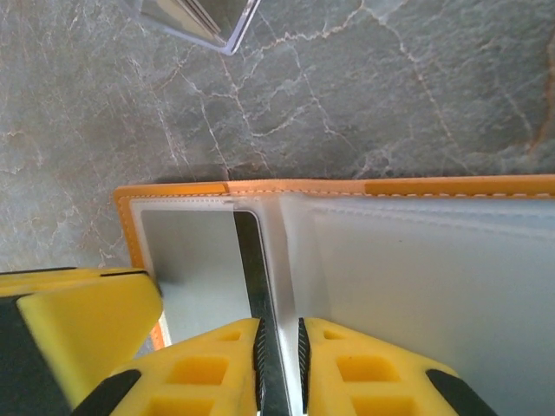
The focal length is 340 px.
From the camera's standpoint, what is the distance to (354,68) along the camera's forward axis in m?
0.075

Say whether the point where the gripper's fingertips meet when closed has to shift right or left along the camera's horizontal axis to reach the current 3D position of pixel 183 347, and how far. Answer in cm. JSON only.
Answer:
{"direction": "left", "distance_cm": 2.1}

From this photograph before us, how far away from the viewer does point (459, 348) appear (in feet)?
0.242

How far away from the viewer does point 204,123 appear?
106 mm

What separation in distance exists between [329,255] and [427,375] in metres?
0.035

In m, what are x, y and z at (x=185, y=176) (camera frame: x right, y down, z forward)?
(-0.033, -0.010, 0.118)

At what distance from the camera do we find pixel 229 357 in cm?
6.8

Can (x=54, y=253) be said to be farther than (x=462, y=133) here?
Yes

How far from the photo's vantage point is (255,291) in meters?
0.103

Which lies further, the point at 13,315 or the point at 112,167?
the point at 112,167

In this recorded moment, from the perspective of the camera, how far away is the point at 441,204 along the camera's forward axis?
0.228 ft

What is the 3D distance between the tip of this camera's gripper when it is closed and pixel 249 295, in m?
0.017

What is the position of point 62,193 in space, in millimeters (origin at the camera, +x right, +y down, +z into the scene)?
(-117, -6, 180)

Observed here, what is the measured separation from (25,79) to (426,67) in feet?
0.625

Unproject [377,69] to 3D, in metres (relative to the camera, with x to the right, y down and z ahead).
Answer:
(0.021, -0.029, 0.072)

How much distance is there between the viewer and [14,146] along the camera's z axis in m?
0.201

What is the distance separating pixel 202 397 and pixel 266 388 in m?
0.060

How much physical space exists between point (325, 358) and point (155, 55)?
103 millimetres

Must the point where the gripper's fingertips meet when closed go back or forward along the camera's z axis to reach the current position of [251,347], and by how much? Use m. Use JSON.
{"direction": "back", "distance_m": 0.019}

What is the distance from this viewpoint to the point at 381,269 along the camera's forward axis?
8.0cm

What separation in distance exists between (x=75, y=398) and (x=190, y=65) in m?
0.095

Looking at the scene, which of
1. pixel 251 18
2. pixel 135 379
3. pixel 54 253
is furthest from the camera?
pixel 54 253

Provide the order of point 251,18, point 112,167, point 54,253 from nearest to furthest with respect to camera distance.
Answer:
point 251,18 < point 112,167 < point 54,253

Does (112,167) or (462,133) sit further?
(112,167)

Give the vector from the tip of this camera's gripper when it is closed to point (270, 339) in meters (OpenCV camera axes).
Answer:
(-0.003, 0.006, 0.010)

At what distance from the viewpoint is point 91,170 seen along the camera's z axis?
15.5 centimetres

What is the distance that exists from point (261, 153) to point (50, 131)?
133 mm
